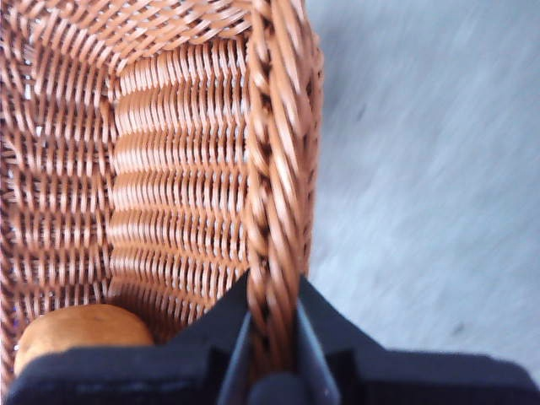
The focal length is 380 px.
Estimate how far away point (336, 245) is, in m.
0.29
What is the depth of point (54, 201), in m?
0.21
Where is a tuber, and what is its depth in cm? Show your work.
Location: (80, 333)
Opposite edges: (17, 347), (140, 319)
Span in pixels = √((140 − 17)² + (347 − 319)²) = 126 px
Physical span ≈ 6.0 cm
Distance = focal length × physical span ÷ span in pixels = 380 × 6.0 ÷ 126 = 18.1 cm
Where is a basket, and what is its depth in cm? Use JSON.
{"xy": [274, 169], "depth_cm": 9.5}
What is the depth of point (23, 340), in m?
0.19
